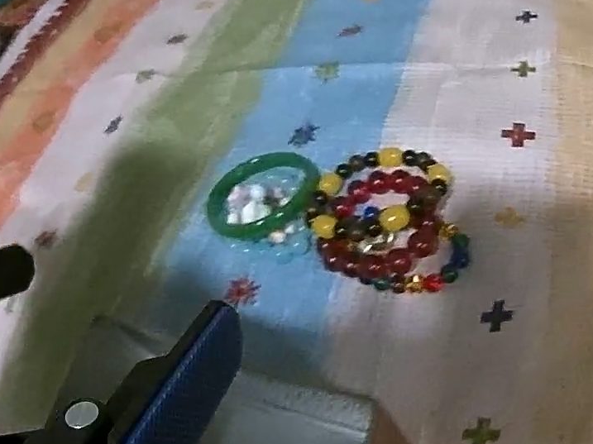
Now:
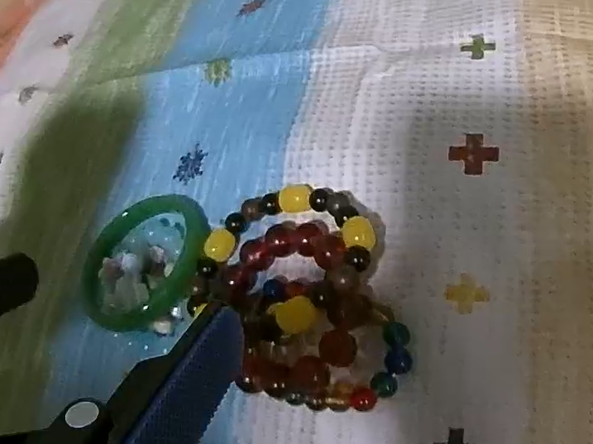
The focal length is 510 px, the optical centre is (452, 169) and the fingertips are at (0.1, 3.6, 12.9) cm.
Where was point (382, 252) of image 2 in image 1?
[451, 192]
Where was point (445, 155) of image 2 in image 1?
[498, 135]
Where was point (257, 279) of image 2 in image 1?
[358, 208]
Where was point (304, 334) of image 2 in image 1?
[399, 232]
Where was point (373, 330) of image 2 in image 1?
[444, 238]
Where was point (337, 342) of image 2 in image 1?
[421, 239]
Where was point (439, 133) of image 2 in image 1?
[495, 121]
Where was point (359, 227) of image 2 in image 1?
[439, 170]
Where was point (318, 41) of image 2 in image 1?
[408, 58]
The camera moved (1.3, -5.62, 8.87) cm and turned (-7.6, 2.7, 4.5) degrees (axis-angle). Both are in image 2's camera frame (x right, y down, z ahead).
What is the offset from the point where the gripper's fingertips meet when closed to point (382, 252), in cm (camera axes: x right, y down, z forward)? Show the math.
In image 1: (451, 192)
Lens distortion: small
With the camera's turn undone = (451, 192) rotated by (7.6, -2.7, -4.5) degrees = (426, 125)
Disparity in y = 125 − 252 = -127 px
Pixels from centre = 125 − 169 = -44 px
Depth = (focal length × move down − pixels from centre × move ahead) ÷ disparity = (510 × (-5.62) − (-44) × 8.87) ÷ (-127) = (-2866.2 − (-390.28)) ÷ (-127) = -2475.92 ÷ (-127) = 19.5 cm
Right of the camera = (x − centre x) × depth ÷ focal length = (382 − 452) × 19.5 ÷ 510 = -2.7 cm
Down from the camera = (y − centre y) × depth ÷ focal length = (252 − 169) × 19.5 ÷ 510 = 3.2 cm
Offset = (right, down, depth) − fingertips = (-2.7, 3.2, 19.5) − (0.1, 3.6, 12.9) = (-2.8, -0.4, 6.6) cm
Between the fingers? no
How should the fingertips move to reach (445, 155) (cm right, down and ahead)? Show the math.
In image 1: (498, 135)
Lens distortion: small
With the camera's turn undone = (498, 135) rotated by (7.6, -2.7, -4.5) degrees = (469, 64)
Disparity in y = 64 − 155 = -91 px
Pixels from centre = 64 − 169 = -105 px
Depth = (focal length × move down − pixels from centre × move ahead) ÷ disparity = (510 × (-5.62) − (-105) × 8.87) ÷ (-91) = (-2866.2 − (-931.35)) ÷ (-91) = -1934.85 ÷ (-91) = 21.3 cm
Right of the camera = (x − centre x) × depth ÷ focal length = (445 − 452) × 21.3 ÷ 510 = -0.3 cm
Down from the camera = (y − centre y) × depth ÷ focal length = (155 − 169) × 21.3 ÷ 510 = -0.6 cm
Offset = (right, down, depth) − fingertips = (-0.3, -0.6, 21.3) − (0.1, 3.6, 12.9) = (-0.4, -4.2, 8.4) cm
Between the fingers? no
